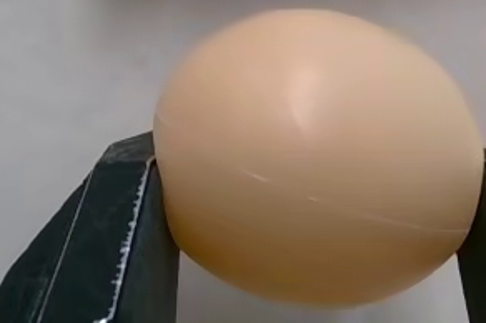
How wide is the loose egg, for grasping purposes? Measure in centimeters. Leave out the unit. 4.1
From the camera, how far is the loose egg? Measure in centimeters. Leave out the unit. 7.5
